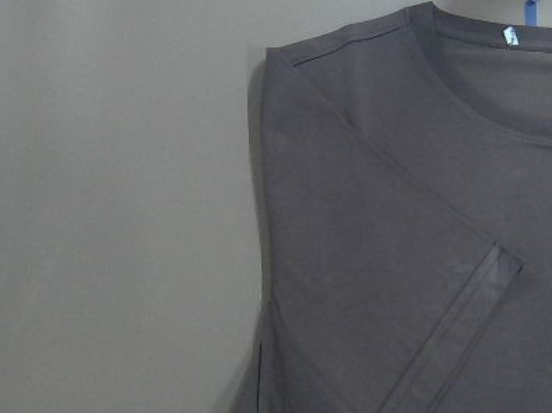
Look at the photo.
depth of point (83, 9) ... 441 millimetres
point (514, 243) z-depth ... 414 millimetres
point (512, 356) z-depth ... 382 millimetres
camera-to-point (542, 154) distance ... 444 millimetres
point (273, 288) depth (from camera) ... 383 millimetres
nearer item, point (192, 318) vs point (3, 24) ... point (192, 318)
range point (192, 318) to point (542, 154) ... 265 millimetres
